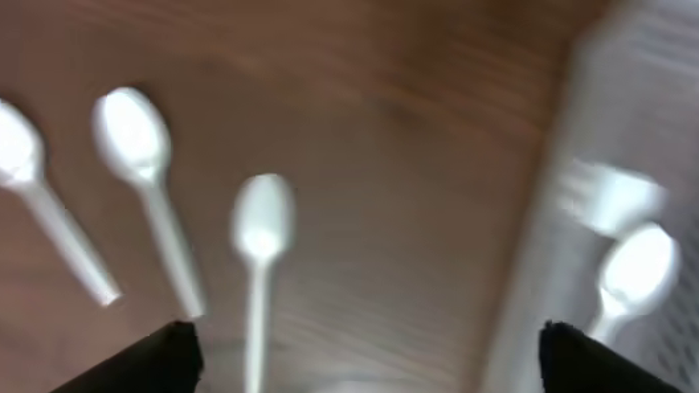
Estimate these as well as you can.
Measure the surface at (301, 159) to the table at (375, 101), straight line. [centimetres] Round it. ~7 cm
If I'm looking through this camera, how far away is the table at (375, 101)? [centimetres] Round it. ~31 cm
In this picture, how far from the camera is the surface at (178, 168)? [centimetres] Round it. ~32 cm
